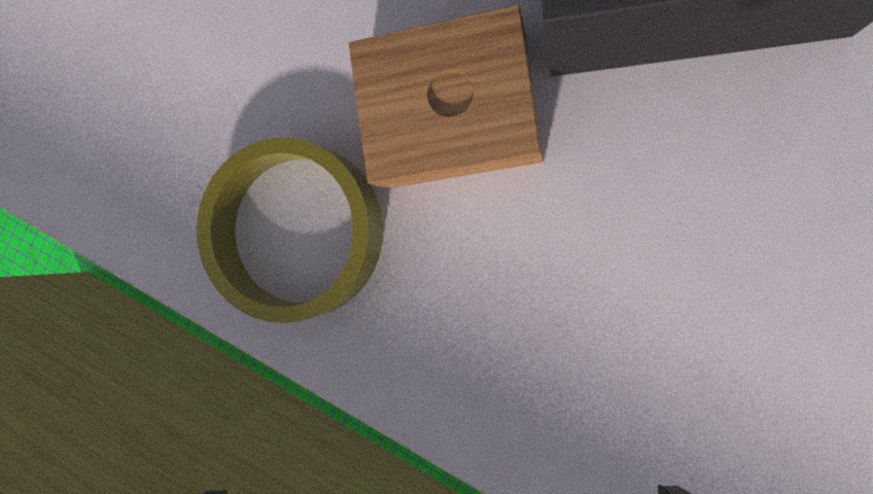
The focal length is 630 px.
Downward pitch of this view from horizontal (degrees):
78
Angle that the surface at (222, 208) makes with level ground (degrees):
90
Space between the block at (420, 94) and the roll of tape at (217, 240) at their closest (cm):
0.7
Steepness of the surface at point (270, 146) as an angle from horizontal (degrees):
0
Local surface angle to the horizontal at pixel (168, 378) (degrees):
90
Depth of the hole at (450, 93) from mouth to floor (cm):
0.4
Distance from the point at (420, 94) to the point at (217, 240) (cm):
13.0
